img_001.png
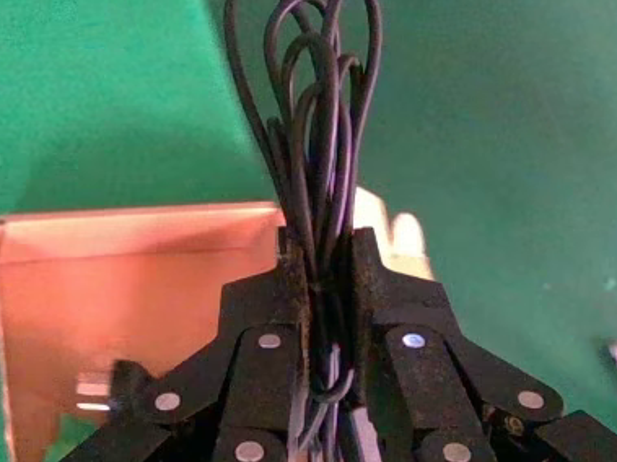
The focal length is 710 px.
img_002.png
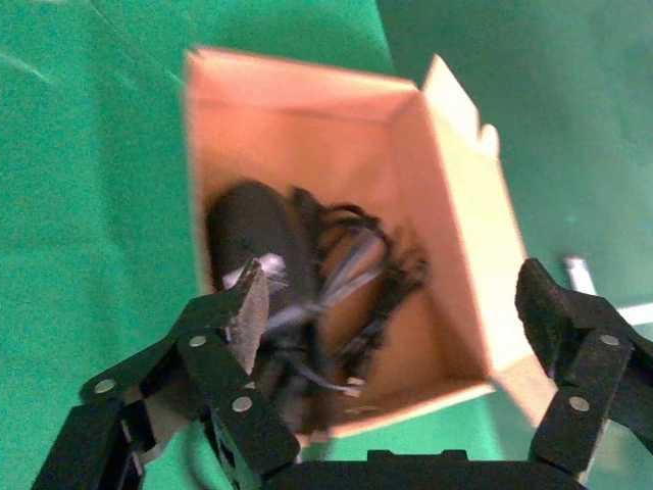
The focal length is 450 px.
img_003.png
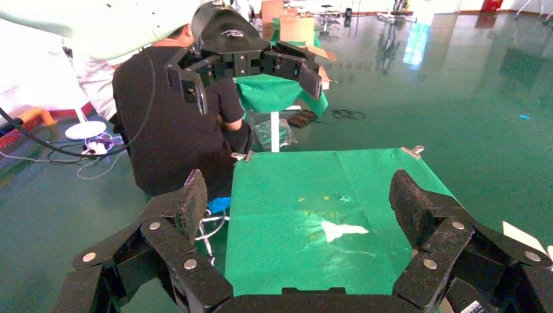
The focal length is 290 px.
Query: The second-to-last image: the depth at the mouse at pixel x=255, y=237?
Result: 11.2 inches
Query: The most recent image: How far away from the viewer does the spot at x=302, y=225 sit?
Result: 26.7 inches
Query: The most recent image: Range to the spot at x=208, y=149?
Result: 42.5 inches
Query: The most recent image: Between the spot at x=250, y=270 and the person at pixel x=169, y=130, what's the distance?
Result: 24.5 inches
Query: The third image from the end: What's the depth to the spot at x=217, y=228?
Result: 18.1 inches
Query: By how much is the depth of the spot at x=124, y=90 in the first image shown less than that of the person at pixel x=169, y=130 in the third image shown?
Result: 18.8 inches
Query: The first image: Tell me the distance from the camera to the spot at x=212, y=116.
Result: 21.3 inches
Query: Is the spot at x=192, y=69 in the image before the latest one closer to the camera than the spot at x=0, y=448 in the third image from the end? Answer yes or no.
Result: Yes
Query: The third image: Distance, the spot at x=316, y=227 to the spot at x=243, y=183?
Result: 10.0 inches
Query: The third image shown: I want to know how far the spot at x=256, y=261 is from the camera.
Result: 23.5 inches
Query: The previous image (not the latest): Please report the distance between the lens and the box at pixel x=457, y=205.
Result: 13.9 inches
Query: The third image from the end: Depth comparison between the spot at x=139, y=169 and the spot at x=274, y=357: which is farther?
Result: The spot at x=139, y=169
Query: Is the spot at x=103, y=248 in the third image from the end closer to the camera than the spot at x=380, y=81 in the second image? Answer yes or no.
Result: No
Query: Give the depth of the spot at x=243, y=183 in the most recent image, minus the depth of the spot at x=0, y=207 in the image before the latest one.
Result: 21.6 inches
